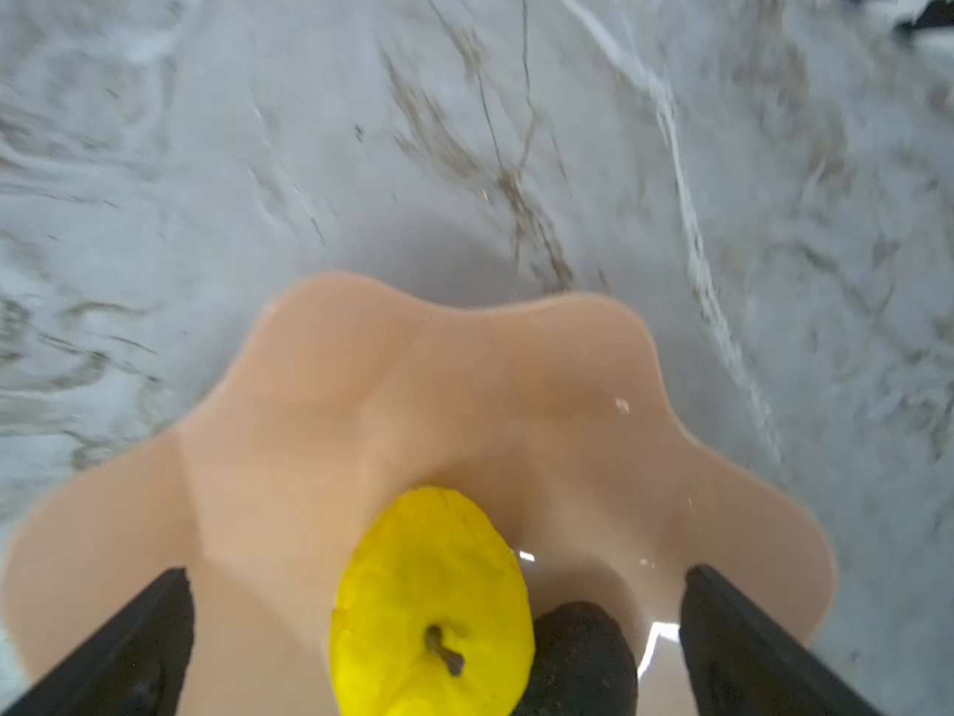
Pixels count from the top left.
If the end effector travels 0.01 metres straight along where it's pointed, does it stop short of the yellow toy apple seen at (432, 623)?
yes
